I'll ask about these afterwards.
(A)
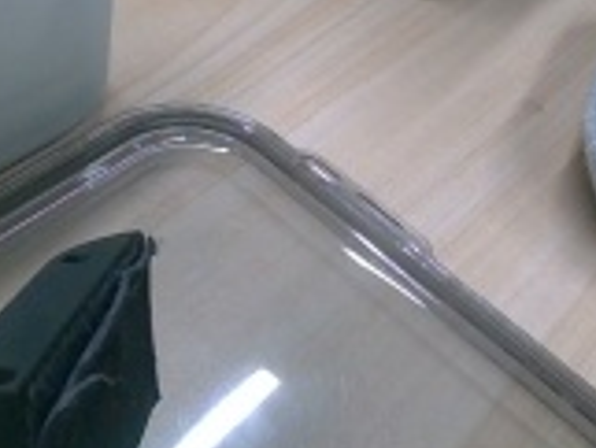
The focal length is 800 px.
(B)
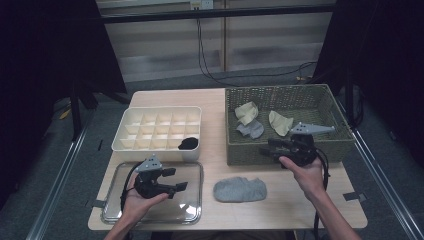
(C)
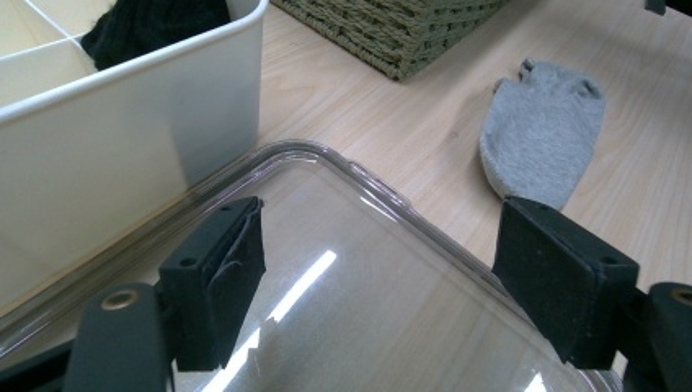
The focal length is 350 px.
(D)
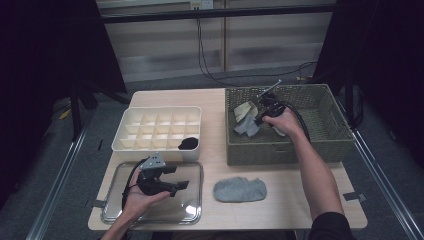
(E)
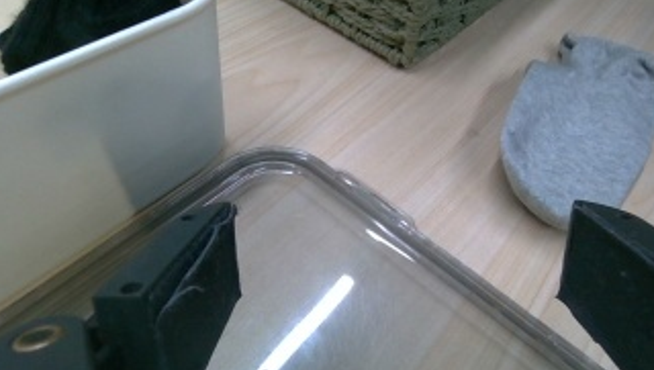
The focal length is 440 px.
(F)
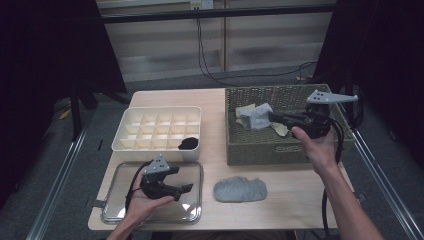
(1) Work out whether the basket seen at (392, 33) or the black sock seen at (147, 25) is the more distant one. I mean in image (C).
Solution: the basket
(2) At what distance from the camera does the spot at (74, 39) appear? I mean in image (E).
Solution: 0.130 m
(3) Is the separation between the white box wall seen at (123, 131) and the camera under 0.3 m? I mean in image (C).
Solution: yes
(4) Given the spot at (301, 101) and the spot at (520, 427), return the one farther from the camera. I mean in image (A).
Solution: the spot at (301, 101)
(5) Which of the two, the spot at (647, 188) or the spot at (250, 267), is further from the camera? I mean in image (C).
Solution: the spot at (647, 188)
